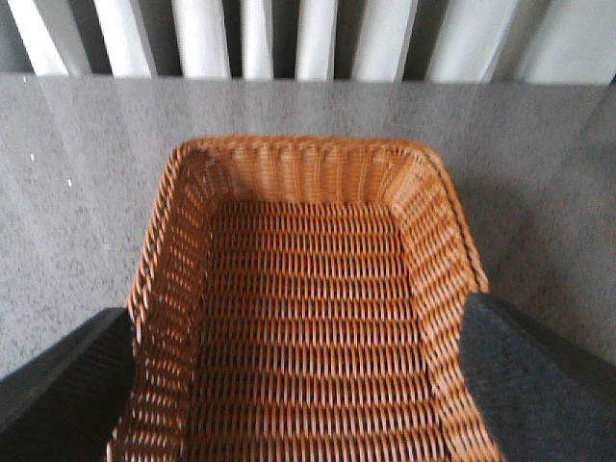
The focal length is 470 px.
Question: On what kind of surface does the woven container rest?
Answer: On a grey, speckled surface.

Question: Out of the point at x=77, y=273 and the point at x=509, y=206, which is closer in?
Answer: the point at x=77, y=273

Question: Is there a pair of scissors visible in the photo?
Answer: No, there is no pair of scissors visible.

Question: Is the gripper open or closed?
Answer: The gripper is open.

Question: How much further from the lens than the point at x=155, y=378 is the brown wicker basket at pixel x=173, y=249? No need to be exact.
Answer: 62 millimetres

